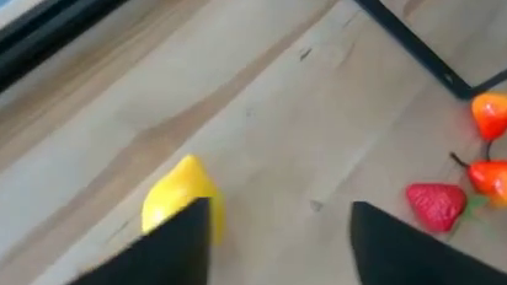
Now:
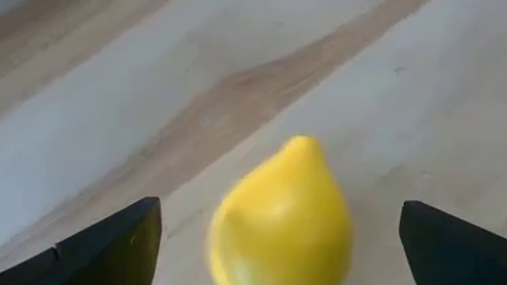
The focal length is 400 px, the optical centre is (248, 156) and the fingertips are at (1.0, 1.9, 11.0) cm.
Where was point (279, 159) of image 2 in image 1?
[176, 168]
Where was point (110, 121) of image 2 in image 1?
[72, 166]
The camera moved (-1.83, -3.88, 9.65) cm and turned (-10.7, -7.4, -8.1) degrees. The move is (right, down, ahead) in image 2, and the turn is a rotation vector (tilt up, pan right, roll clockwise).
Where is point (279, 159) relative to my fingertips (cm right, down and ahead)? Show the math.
Same point in image 1: (176, 168)
Lens distortion: small
Corrected for the turn = (176, 168) rotated by (10.7, 7.4, 8.1) degrees = (232, 87)
Shift in y = 87 - 159 = -72 px
Pixels from centre = 87 - 156 = -69 px
Depth = (focal length × move down - pixels from centre × move ahead) / shift = (400 × (-3.88) - (-69) × 9.65) / (-72) = (-1552 - (-665.85)) / (-72) = -886.15 / (-72) = 12.3 cm
Right of the camera = (x - centre x) × depth / focal length = (279 - 248) × 12.3 / 400 = 1.0 cm
Down from the camera = (y - centre y) × depth / focal length = (159 - 156) × 12.3 / 400 = 0.1 cm
From the fingertips = (right, down, depth) - fingertips = (1.0, 0.1, 12.3) - (1.0, 1.9, 11.0) = (0.0, -1.8, 1.3) cm
Between the fingers? no
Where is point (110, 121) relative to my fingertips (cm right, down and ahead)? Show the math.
Same point in image 1: (72, 166)
Lens distortion: small
Corrected for the turn = (72, 166) rotated by (10.7, 7.4, 8.1) degrees = (134, 71)
Shift in y = 71 - 121 = -50 px
Pixels from centre = 71 - 156 = -85 px
Depth = (focal length × move down - pixels from centre × move ahead) / shift = (400 × (-3.88) - (-85) × 9.65) / (-50) = (-1552 - (-820.25)) / (-50) = -731.75 / (-50) = 14.6 cm
Right of the camera = (x - centre x) × depth / focal length = (110 - 248) × 14.6 / 400 = -5.0 cm
Down from the camera = (y - centre y) × depth / focal length = (121 - 156) × 14.6 / 400 = -1.3 cm
From the fingertips = (right, down, depth) - fingertips = (-5.0, -1.3, 14.6) - (1.0, 1.9, 11.0) = (-6.0, -3.2, 3.6) cm
Between the fingers? no
